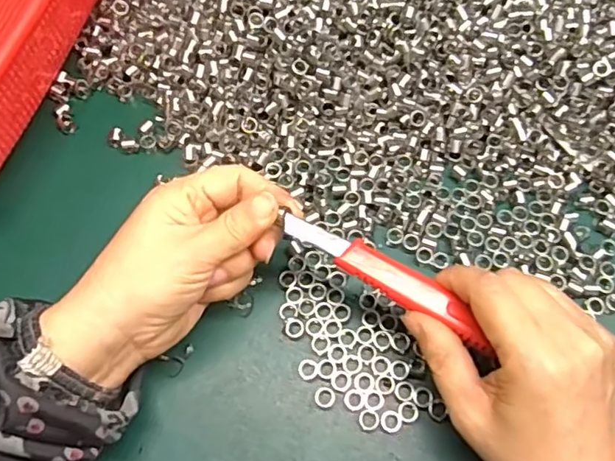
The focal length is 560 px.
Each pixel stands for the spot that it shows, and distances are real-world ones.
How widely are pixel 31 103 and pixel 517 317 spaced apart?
0.33 m

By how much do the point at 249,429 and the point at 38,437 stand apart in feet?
0.33

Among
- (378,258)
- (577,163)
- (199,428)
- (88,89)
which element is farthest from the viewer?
(88,89)

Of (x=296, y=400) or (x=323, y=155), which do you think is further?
(x=323, y=155)

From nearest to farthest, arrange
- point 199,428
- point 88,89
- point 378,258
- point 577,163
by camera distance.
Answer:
point 378,258
point 199,428
point 577,163
point 88,89

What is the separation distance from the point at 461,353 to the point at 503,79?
0.630 ft

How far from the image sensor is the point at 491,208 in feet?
1.12

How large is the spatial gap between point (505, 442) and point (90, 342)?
182 millimetres

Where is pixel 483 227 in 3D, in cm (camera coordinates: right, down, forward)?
(10.9, -0.2, 33.7)

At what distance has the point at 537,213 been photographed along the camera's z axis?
0.34 meters

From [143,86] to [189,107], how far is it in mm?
41

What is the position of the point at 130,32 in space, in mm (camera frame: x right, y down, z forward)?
(-121, -138, 394)

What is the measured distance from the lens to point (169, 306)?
10.52 inches

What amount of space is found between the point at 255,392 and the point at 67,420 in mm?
95

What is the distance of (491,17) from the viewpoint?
0.36 metres

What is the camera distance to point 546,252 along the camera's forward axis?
32.8 cm

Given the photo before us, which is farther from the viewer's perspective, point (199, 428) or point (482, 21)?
point (482, 21)

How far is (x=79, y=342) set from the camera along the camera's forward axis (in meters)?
0.26

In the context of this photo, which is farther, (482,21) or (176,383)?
(482,21)

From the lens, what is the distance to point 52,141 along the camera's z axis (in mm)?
384

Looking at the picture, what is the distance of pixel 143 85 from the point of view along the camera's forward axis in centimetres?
38.8

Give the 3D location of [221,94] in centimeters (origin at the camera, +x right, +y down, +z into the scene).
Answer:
(-5.5, -8.9, 36.7)

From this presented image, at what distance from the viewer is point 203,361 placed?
32.4 centimetres
